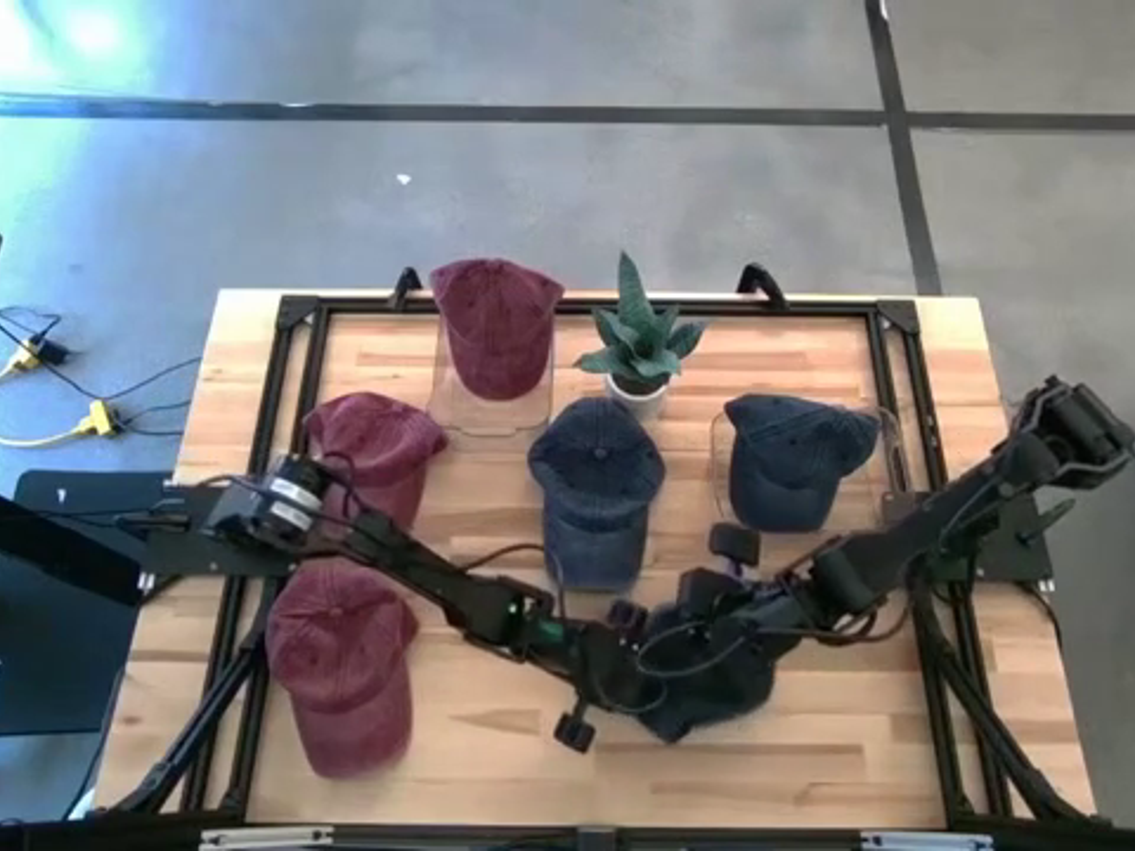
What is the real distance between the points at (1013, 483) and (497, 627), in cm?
51.4
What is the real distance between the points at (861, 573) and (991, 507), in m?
0.12
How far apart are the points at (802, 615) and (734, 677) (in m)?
0.14
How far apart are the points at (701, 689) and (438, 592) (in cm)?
28.7
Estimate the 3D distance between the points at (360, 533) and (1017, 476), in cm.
58.4
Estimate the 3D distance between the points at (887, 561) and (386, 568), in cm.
46.1
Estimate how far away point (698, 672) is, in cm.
78.4
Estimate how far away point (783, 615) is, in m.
0.69
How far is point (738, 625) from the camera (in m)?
0.69
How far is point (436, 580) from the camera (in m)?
0.75
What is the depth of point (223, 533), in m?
0.91
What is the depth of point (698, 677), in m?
0.78
